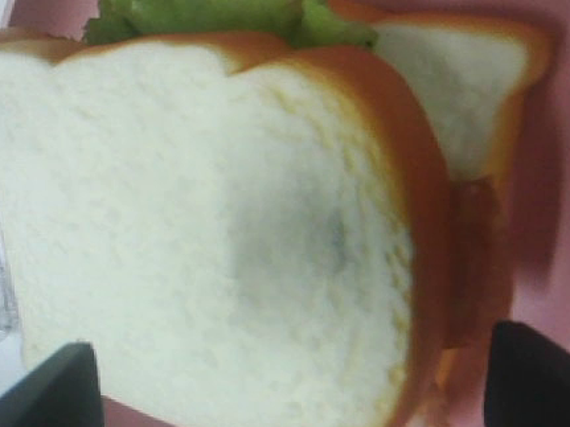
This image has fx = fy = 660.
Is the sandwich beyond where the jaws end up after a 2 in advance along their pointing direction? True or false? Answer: false
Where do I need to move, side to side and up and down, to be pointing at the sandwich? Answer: left by 0 in; up by 1 in
